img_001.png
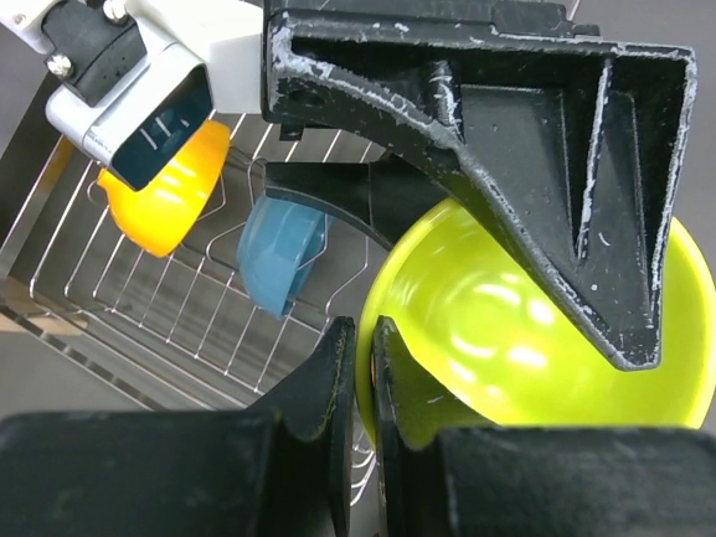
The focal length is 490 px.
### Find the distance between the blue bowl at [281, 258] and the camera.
31.1 centimetres

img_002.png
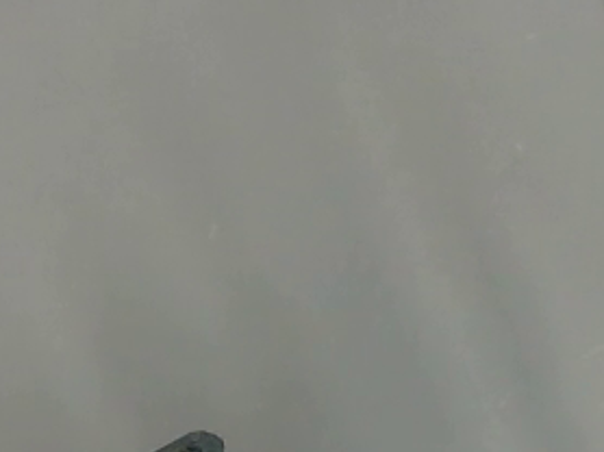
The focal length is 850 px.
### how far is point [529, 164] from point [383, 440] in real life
10.8 centimetres

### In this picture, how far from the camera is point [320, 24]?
31.7 centimetres

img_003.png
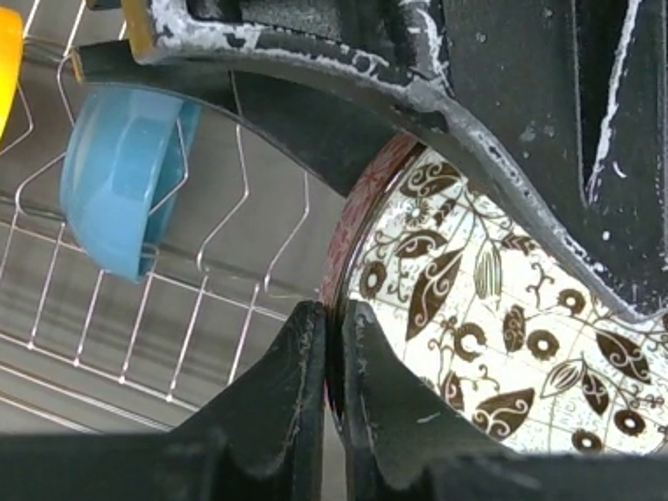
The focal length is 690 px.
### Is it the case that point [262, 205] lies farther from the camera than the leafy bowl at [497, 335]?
yes

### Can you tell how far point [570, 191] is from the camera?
12.5 centimetres

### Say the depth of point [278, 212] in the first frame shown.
31.2 centimetres

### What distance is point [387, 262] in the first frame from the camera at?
13.0 centimetres

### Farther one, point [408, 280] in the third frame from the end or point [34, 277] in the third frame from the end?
point [34, 277] in the third frame from the end

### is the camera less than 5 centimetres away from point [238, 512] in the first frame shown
yes

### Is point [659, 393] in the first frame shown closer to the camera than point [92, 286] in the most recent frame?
yes

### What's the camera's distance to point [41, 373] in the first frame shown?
45.4 centimetres

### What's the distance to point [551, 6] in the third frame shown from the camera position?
11.4 centimetres

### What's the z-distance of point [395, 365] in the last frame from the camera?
10.5 centimetres

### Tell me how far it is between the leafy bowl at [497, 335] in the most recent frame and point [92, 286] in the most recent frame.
30.4 centimetres

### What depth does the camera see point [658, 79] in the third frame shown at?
12.6 centimetres

